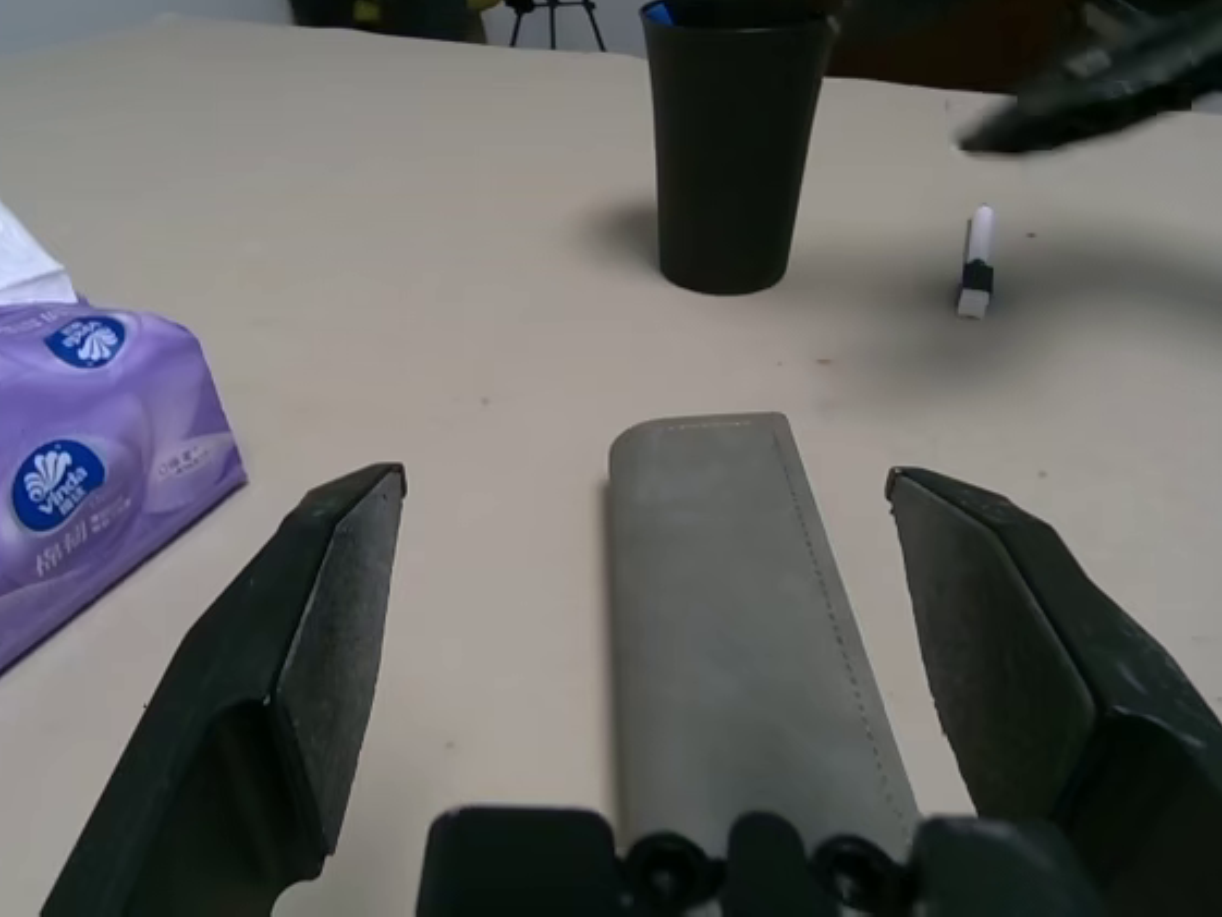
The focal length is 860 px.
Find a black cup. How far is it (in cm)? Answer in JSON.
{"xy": [735, 57], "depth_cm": 31.7}
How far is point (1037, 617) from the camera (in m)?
0.08
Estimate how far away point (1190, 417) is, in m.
0.29
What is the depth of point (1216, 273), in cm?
37.6
